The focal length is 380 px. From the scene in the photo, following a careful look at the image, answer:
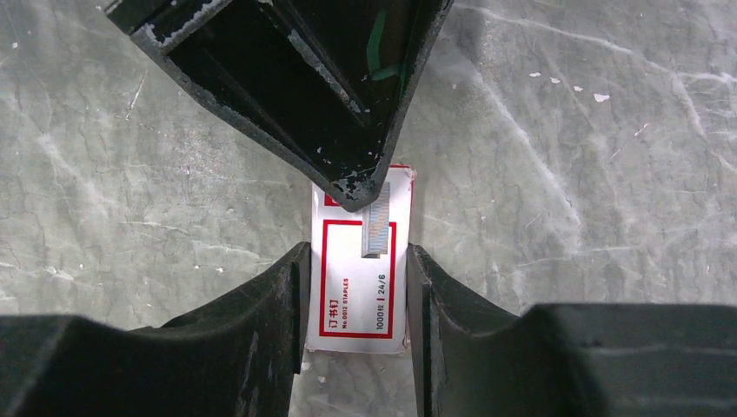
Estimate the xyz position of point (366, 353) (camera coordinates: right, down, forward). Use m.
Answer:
(-0.003, 0.055, 0.140)

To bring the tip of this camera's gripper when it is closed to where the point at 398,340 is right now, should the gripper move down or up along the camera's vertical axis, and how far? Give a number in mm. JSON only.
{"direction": "down", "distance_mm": 32}

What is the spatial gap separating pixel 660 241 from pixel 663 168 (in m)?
0.032

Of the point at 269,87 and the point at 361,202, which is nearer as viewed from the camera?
the point at 269,87

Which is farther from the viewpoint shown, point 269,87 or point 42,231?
point 42,231

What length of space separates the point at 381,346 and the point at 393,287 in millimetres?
23

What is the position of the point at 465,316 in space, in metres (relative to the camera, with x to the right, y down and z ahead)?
(0.018, 0.022, 0.076)

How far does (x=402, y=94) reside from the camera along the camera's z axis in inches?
4.00

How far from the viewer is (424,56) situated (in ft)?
0.307

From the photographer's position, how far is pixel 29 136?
150 mm

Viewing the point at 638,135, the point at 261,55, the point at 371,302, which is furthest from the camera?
the point at 638,135

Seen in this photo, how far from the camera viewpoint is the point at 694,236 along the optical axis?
0.162 meters

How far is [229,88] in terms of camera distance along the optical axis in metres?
0.086

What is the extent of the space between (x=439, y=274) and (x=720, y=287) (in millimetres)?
143

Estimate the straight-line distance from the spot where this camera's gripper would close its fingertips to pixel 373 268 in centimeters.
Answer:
1.1

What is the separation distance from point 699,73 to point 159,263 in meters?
0.243

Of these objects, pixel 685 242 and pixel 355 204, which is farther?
pixel 685 242

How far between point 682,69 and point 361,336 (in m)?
0.178

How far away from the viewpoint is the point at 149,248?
15.2 cm

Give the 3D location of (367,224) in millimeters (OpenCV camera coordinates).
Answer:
(-3, 7, 141)

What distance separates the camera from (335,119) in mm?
103

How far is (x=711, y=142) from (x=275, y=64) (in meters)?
0.186

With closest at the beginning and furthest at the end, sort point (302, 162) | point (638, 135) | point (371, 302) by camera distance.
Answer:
point (302, 162) < point (371, 302) < point (638, 135)

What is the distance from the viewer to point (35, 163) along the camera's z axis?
0.492ft

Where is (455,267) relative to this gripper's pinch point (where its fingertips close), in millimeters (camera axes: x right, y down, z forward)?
(39, 6, 8)

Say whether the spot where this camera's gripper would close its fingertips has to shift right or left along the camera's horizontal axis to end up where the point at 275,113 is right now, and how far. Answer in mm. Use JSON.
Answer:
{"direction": "left", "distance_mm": 20}

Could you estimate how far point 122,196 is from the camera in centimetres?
15.1
